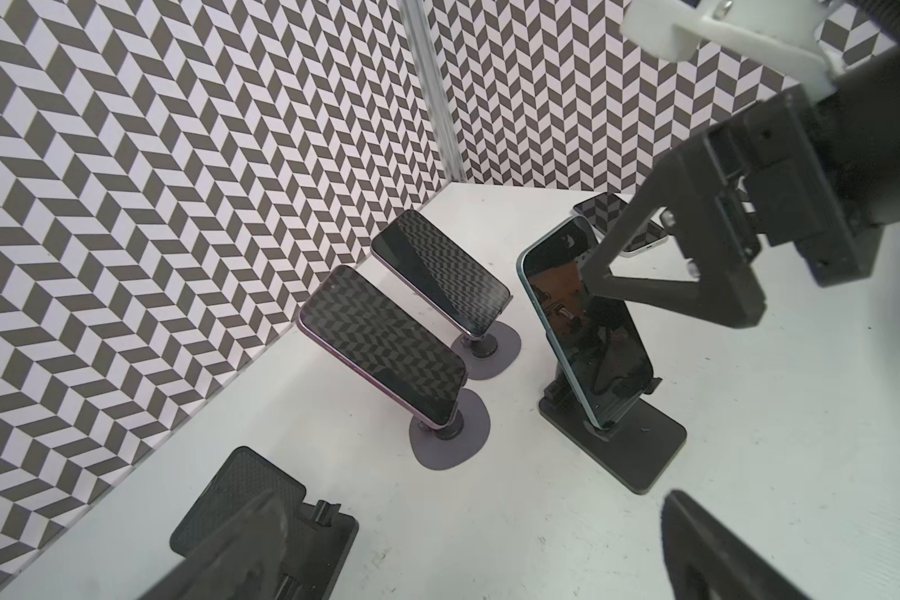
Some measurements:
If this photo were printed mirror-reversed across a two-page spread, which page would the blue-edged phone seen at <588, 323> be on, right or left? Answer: Left
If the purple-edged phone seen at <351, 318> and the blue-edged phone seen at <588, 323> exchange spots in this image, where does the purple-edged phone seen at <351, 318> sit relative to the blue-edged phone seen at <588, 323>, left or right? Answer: Right
